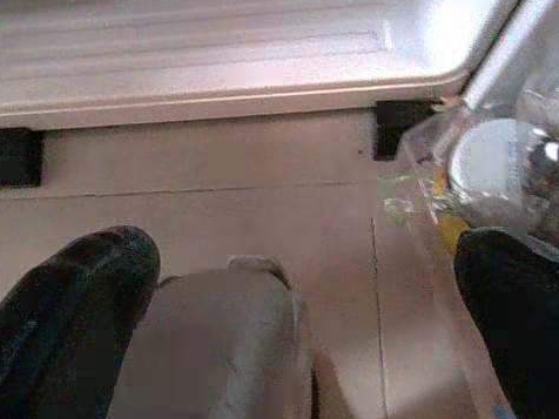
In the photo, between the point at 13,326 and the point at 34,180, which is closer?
the point at 13,326

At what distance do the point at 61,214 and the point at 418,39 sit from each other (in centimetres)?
46.0

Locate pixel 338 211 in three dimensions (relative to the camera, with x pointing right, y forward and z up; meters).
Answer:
(0.070, 0.558, -0.002)

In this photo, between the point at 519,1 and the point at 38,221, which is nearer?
the point at 519,1

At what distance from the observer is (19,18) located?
0.53 metres

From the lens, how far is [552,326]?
71 millimetres

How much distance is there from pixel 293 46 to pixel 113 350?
46.1 cm

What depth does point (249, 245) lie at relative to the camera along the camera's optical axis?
1.855 feet

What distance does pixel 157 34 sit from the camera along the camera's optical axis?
0.50 metres

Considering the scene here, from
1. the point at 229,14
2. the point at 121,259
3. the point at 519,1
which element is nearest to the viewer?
the point at 121,259

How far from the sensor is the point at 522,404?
0.08 metres

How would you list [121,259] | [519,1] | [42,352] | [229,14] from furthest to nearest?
[229,14]
[519,1]
[121,259]
[42,352]

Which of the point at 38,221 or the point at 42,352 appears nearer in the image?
the point at 42,352

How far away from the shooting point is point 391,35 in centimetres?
47.8

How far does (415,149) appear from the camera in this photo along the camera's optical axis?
1.795 ft

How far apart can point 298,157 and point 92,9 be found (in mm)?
283

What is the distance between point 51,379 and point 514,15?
43.9 centimetres

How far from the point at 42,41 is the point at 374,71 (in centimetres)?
36.6

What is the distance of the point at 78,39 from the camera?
0.52m

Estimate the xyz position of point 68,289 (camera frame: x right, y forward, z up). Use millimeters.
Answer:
(-30, 69, -11)

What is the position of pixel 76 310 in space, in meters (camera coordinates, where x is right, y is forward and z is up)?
(-0.029, 0.068, -0.014)

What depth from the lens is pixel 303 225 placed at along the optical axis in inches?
22.10

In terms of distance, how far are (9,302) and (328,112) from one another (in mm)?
522
